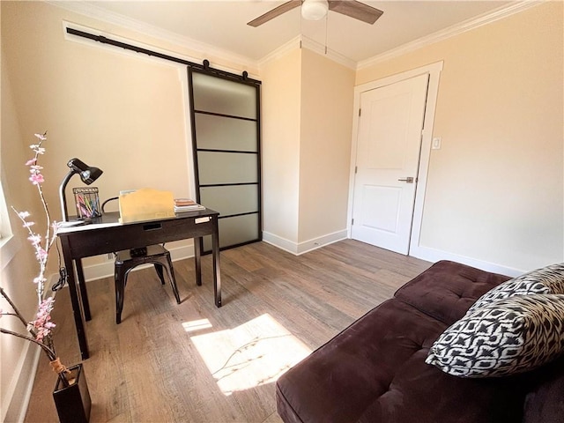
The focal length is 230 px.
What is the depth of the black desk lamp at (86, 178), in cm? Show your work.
Edges: (100, 168), (62, 220)
Real span ≈ 39.3 cm
Span in the image = √((100 − 62)² + (220 − 168)²) = 64 px
Depth = focal length × real span ÷ span in the image = 230 × 39.3 ÷ 64 = 141.2 cm
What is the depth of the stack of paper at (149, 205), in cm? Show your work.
Edges: (119, 207), (174, 200)
Real span ≈ 35.7 cm
Span in the image = √((174 − 119)² + (207 − 200)²) = 55 px
Depth = focal length × real span ÷ span in the image = 230 × 35.7 ÷ 55 = 149.3 cm
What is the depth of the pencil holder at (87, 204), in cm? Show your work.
Edges: (84, 186), (90, 218)
Real span ≈ 21.5 cm
Span in the image = √((90 − 84)² + (218 − 186)²) = 33 px
Depth = focal length × real span ÷ span in the image = 230 × 21.5 ÷ 33 = 149.8 cm
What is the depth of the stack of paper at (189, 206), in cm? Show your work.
Edges: (174, 209), (205, 207)
Real span ≈ 24.7 cm
Span in the image = √((205 − 174)² + (209 − 207)²) = 31 px
Depth = focal length × real span ÷ span in the image = 230 × 24.7 ÷ 31 = 183.3 cm
